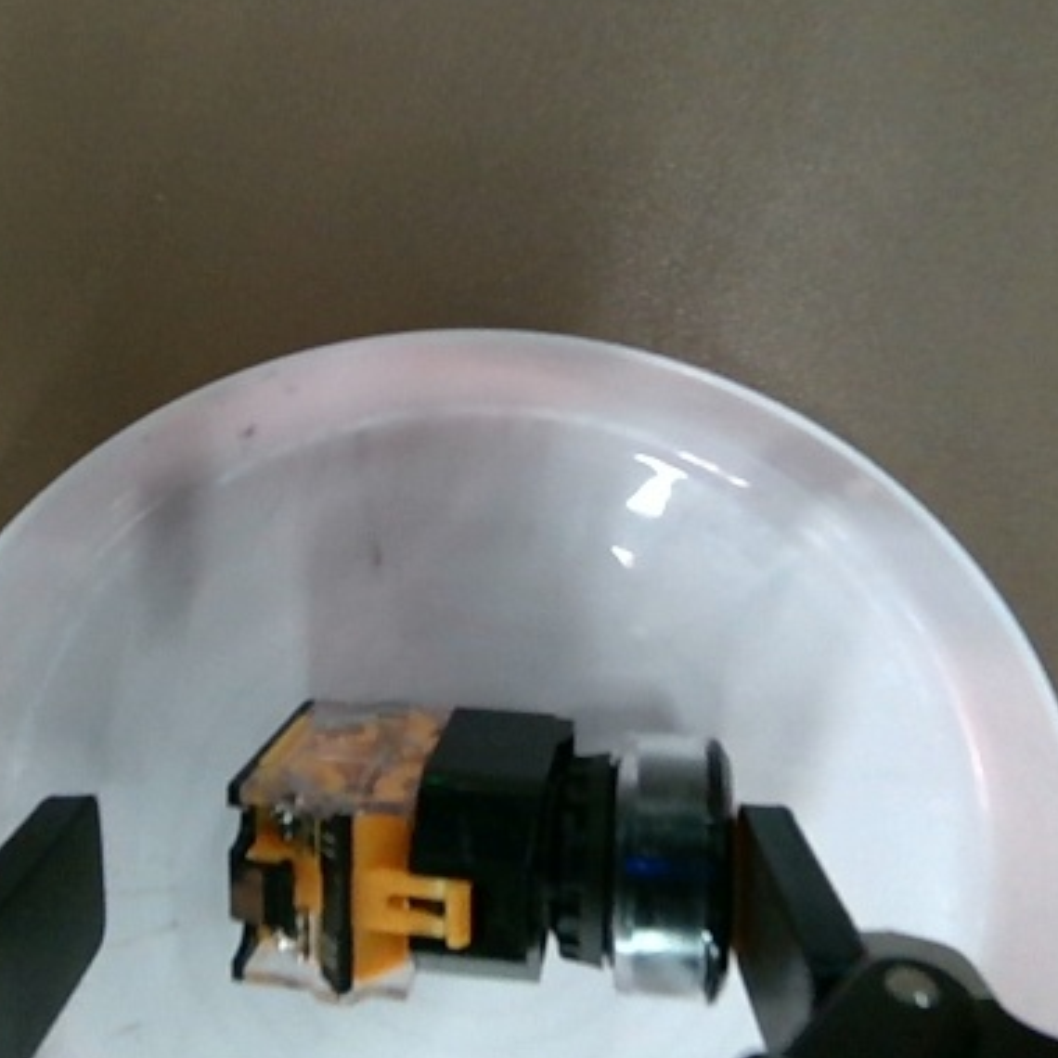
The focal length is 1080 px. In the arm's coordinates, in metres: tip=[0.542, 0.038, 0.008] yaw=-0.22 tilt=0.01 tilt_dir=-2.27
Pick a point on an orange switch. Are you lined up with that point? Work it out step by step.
Orange switch: pixel (480, 856)
Spot straight below the gripper: (428, 830)
Gap right in the image ≈ 0.009 m
Gap up in the image ≈ 0.007 m, after correcting for the viewing angle (in raw pixels, the point is below the landing spot)
Image right, in the arm's axes = (cos(yaw), sin(yaw)) = (cos(-0.22), sin(-0.22)) = (0.976, -0.218)
Image up, in the arm's axes = (-sin(yaw), cos(yaw)) = (0.218, 0.976)
Move = gap right × image right + gap up × image up = 0.009 × (0.976, -0.218) + 0.007 × (0.218, 0.976) = (0.010, 0.005) m
New position = tip + move = (0.542, 0.038) + (0.010, 0.005) = (0.552, 0.043) m
Length of the move = √(0.010² + 0.005²) = 0.011 m
Lined up (within 0.02 m)? 0.011 < 0.02, so yes
